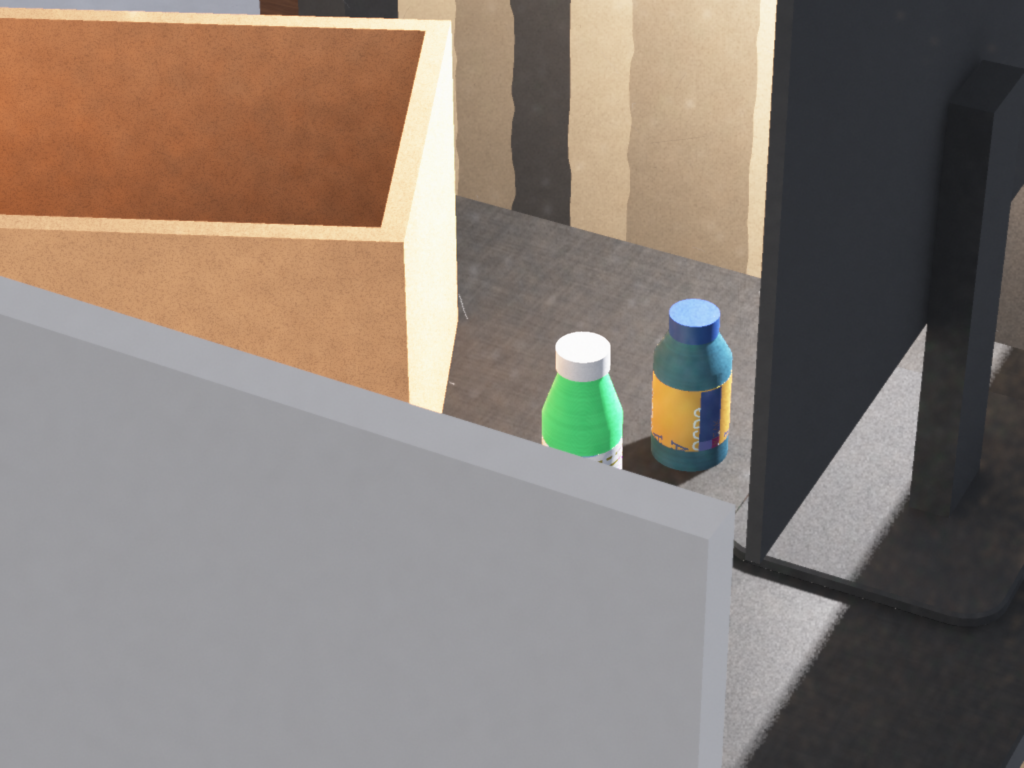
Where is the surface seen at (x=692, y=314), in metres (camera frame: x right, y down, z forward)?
(0.107, -0.041, 1.554)

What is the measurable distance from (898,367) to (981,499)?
14.3 centimetres

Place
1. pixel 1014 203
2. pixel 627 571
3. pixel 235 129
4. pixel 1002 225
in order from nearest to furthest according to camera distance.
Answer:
pixel 627 571, pixel 1002 225, pixel 235 129, pixel 1014 203

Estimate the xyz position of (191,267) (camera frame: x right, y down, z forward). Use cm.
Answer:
(-17.3, -6.3, 141.3)

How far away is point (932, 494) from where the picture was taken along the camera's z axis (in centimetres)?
153.3

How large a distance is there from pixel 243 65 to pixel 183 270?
9.70 inches

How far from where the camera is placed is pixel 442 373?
1640 millimetres

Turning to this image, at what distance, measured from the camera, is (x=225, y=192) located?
65.85 inches

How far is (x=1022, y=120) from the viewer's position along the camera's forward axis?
1.559 metres

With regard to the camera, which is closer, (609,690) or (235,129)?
(609,690)

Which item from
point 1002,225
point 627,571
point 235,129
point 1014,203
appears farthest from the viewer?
point 1014,203

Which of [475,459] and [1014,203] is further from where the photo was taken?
[1014,203]

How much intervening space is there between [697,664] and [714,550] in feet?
0.144

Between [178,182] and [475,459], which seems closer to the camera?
[475,459]

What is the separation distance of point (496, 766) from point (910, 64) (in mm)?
540

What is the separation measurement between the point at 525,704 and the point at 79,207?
880 mm

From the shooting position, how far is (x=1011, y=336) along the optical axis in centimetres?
197.9

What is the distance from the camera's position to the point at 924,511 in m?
1.542

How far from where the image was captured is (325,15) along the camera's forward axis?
7.033 ft

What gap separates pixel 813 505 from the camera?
154.8 cm

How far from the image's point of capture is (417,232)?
4.788ft

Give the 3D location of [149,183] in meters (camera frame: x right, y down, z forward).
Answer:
(-0.232, -0.128, 1.673)

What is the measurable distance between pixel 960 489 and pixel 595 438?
0.238m
